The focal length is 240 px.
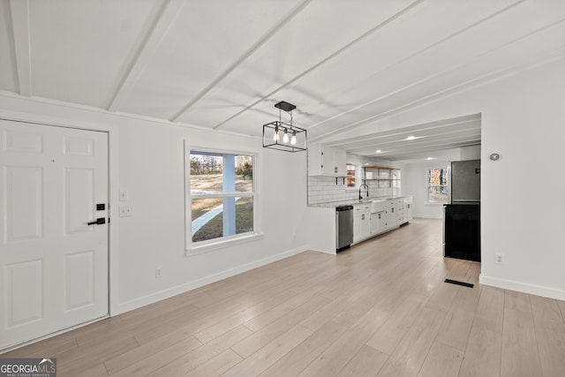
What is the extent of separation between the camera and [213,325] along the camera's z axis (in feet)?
7.69

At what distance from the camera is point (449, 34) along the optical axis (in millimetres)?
2045

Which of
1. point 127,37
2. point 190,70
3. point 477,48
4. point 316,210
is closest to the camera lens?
point 127,37

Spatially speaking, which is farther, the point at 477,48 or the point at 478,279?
the point at 478,279

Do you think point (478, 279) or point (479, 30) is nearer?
point (479, 30)

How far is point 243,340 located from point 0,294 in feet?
6.85

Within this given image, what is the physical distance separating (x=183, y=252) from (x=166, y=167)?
3.68 feet

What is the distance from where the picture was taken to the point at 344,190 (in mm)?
6445

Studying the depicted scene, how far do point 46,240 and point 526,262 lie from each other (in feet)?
17.5

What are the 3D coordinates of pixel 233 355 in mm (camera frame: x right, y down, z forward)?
(-394, 1341, 1916)

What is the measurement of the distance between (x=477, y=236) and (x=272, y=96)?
168 inches

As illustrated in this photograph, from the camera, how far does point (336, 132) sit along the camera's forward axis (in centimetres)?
459

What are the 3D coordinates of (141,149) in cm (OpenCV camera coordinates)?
(-164, -45, 278)

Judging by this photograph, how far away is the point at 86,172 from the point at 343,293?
320cm

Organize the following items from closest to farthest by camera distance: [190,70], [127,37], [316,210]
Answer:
[127,37] → [190,70] → [316,210]

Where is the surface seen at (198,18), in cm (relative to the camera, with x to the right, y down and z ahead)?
(-52, -104, 146)

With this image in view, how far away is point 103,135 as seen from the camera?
8.30 feet

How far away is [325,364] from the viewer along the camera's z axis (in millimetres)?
1799

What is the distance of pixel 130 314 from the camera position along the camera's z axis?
2586 millimetres

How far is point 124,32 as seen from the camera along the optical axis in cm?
147

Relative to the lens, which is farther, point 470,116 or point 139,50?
point 470,116

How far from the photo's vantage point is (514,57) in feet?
8.63

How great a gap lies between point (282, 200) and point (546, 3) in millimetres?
3769
